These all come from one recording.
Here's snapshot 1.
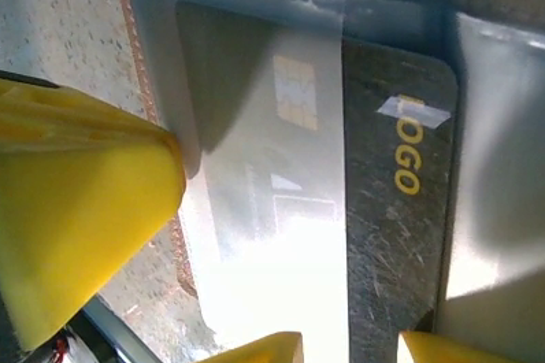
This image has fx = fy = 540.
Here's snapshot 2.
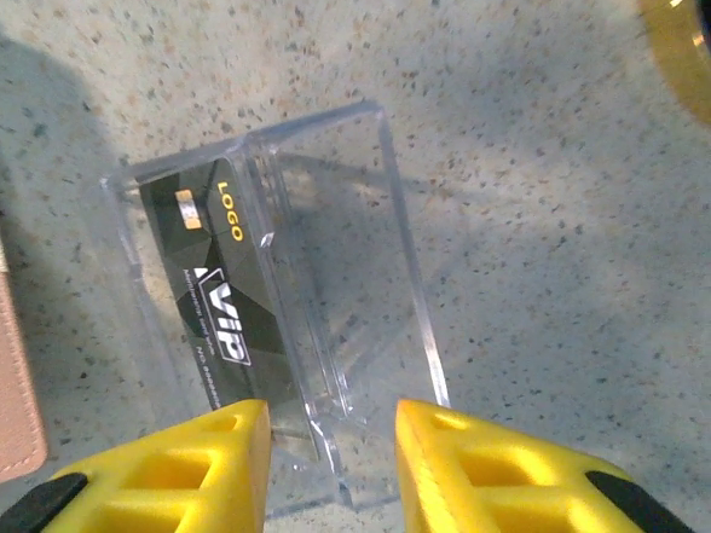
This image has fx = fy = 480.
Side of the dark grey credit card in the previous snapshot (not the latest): right.
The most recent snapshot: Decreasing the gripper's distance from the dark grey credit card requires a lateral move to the left.
